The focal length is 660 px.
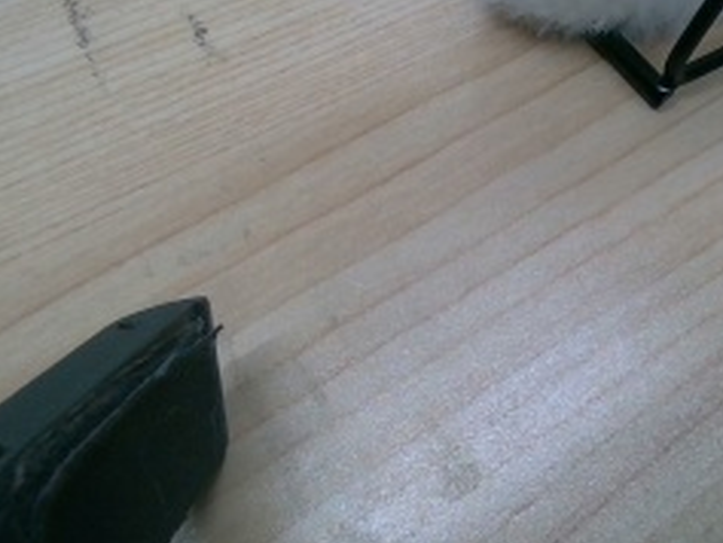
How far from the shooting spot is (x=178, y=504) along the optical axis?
0.08 m

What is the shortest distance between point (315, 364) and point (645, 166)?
0.07 m

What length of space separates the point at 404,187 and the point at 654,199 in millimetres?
44

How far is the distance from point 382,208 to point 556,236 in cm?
3.0

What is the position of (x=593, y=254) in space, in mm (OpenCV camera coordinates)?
(39, -3, 106)

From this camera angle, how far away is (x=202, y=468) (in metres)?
0.09

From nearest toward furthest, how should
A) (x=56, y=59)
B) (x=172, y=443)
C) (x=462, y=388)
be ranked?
(x=172, y=443) < (x=462, y=388) < (x=56, y=59)

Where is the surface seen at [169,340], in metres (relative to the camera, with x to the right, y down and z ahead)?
(-0.021, 0.008, 0.080)

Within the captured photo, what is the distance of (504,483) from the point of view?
0.09m

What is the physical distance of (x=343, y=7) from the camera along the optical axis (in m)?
0.14

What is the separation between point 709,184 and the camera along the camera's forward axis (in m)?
0.11

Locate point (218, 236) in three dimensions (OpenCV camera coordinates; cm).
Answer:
(-2.4, -0.6, 11.9)

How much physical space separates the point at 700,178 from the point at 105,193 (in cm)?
10.6

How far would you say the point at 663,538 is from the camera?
8.4cm

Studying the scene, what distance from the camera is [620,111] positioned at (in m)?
0.12

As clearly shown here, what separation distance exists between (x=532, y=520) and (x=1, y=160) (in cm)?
11.4

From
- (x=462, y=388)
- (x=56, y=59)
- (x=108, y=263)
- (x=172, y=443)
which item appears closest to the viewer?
(x=172, y=443)

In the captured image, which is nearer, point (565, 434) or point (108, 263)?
point (565, 434)

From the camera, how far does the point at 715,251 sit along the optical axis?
0.10 m

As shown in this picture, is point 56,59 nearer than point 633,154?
No

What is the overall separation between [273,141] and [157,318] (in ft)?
0.18

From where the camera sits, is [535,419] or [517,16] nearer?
[535,419]

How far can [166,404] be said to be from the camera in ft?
0.25
